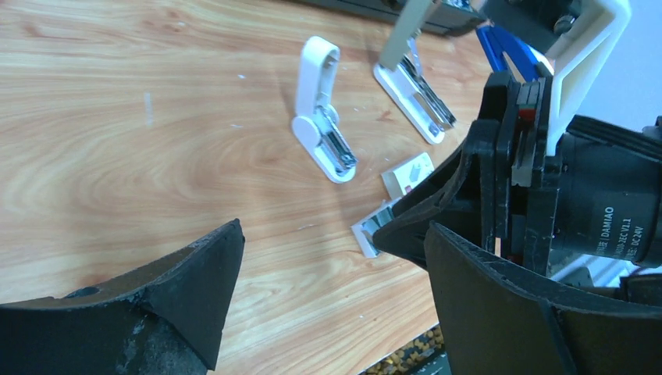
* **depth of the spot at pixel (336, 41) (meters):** 0.312
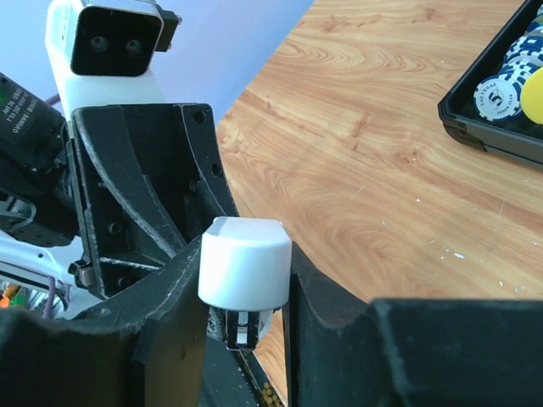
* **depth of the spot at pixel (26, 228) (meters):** 0.273
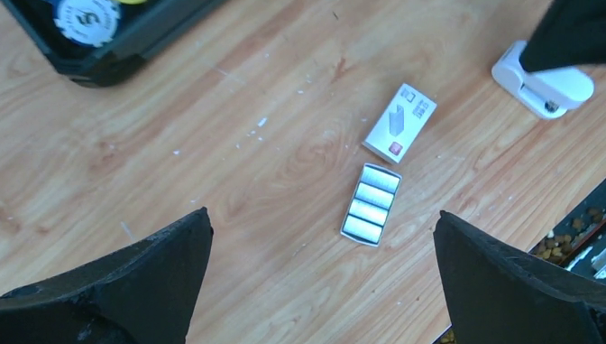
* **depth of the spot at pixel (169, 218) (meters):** 0.302
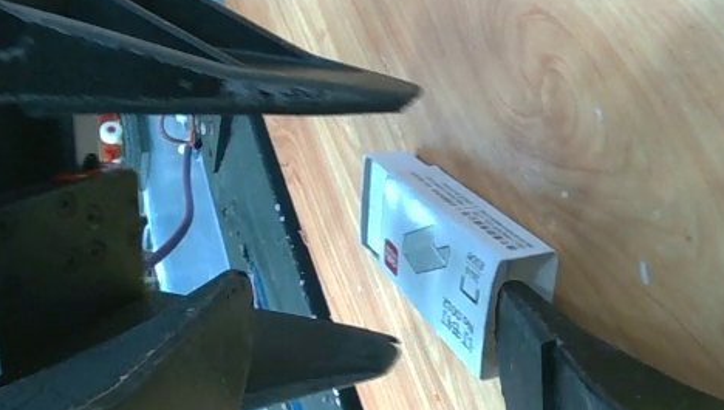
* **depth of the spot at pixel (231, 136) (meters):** 0.415
